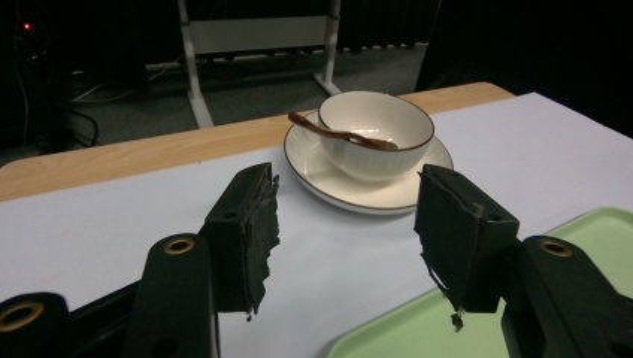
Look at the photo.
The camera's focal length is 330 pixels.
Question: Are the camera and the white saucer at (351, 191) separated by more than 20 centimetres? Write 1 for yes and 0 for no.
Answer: 1

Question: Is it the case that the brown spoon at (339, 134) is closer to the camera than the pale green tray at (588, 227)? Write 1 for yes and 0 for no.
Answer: 1

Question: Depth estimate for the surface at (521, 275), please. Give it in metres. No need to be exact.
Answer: roughly 0.07 metres

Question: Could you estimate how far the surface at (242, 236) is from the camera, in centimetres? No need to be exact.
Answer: roughly 7 centimetres

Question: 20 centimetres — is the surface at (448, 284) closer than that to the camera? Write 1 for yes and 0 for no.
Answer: 1

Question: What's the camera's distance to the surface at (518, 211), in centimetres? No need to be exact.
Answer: roughly 35 centimetres

